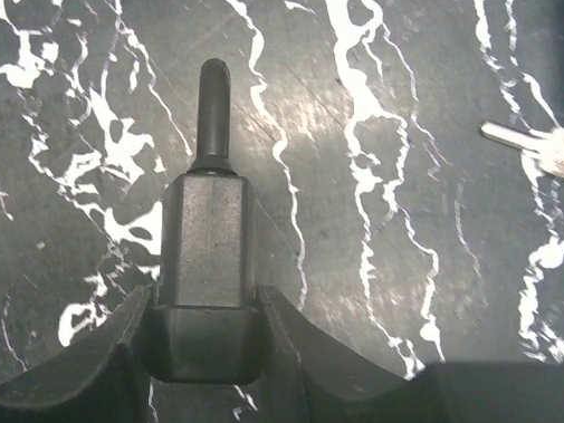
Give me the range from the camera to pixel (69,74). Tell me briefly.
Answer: Its depth is about 18.8 cm.
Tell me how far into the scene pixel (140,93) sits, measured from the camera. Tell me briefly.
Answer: It's about 19.1 cm away.
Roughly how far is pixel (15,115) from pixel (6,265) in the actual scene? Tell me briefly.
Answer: About 6.3 cm apart.
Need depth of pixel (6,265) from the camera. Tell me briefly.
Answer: It's 19.0 cm away.
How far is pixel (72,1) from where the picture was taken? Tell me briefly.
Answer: About 18.7 cm.
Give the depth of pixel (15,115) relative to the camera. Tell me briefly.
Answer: Its depth is about 18.7 cm.
